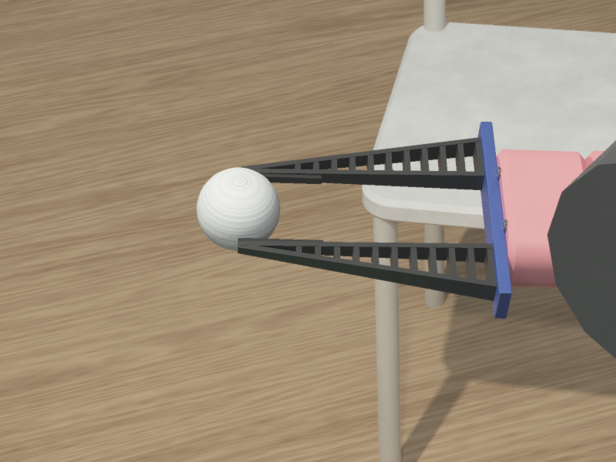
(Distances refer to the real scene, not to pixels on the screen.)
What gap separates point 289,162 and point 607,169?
0.875ft

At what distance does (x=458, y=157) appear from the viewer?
858 millimetres

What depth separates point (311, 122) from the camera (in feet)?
9.70

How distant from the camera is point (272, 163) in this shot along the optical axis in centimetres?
85.0

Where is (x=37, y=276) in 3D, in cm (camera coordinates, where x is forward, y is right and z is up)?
(264.1, -41.0, -6.9)

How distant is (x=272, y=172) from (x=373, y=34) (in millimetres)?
2368

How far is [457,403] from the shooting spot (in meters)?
2.37

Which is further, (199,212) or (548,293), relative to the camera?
(548,293)

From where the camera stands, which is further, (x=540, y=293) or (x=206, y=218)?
(x=540, y=293)

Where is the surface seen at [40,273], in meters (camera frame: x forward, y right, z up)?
(2.647, -0.406, -0.065)

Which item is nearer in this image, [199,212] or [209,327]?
[199,212]

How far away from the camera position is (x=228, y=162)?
2870 mm

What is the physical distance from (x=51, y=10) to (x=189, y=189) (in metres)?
0.68

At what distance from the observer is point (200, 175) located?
2.84 m

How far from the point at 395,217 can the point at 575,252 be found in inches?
52.61

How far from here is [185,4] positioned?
10.856 ft

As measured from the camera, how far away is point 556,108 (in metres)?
2.11

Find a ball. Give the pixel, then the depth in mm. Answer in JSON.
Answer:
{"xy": [237, 207], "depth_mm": 813}
